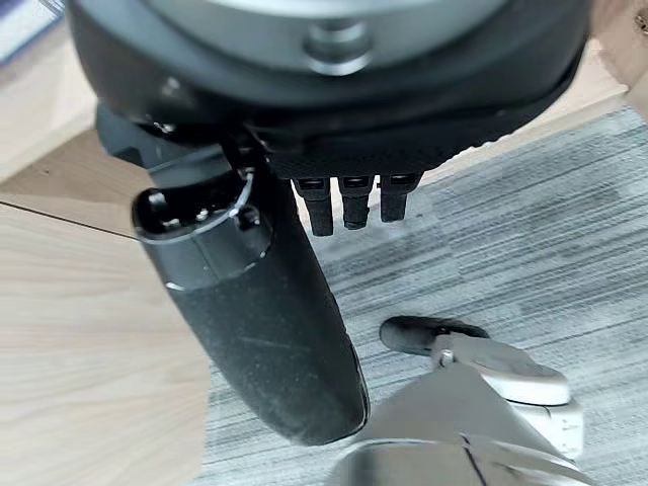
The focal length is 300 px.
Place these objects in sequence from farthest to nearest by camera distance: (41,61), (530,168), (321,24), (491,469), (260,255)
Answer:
(530,168), (41,61), (491,469), (260,255), (321,24)

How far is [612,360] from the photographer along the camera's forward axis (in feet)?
1.574

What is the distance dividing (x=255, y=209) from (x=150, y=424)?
57.4 centimetres

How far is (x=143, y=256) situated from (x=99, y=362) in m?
0.163

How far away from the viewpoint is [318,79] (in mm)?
46

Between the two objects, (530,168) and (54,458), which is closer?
(54,458)

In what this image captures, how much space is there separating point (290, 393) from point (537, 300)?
22.76 inches

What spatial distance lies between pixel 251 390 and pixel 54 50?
0.413m

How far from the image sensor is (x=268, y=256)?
6.6 centimetres

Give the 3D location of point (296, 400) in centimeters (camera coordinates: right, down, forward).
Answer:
(-0.7, 4.0, 8.4)

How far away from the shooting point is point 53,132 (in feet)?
0.999

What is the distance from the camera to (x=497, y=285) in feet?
1.782

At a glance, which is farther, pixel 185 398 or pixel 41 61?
pixel 185 398

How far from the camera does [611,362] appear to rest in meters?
0.480

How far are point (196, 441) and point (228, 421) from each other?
0.085 metres

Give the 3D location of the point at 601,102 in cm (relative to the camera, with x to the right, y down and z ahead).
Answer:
(44.7, -23.7, 48.8)

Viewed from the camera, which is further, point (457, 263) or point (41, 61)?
point (457, 263)

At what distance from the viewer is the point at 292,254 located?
7.1 cm

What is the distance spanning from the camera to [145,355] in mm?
489

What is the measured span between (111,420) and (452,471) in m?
0.480

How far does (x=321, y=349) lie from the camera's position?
0.269 ft

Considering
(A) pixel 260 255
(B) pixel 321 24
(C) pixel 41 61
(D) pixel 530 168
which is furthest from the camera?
(D) pixel 530 168

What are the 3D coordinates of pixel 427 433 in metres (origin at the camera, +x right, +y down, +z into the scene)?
(0.054, 0.092, 0.156)
